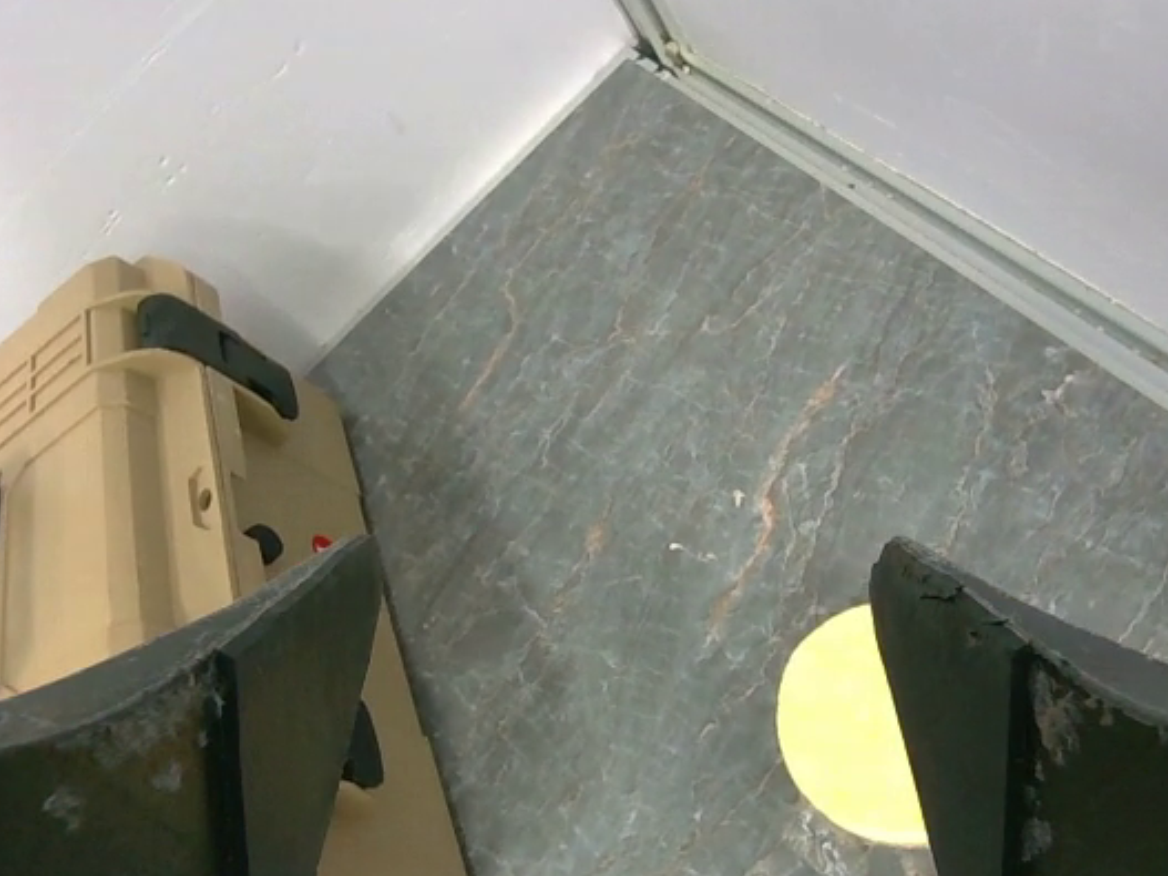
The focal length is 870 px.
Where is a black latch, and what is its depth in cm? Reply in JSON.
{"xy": [167, 322], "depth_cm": 50.3}
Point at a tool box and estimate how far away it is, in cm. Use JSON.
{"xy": [158, 466], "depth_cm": 45.7}
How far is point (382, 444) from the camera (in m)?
0.67
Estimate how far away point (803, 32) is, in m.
0.55
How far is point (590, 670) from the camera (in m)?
0.51
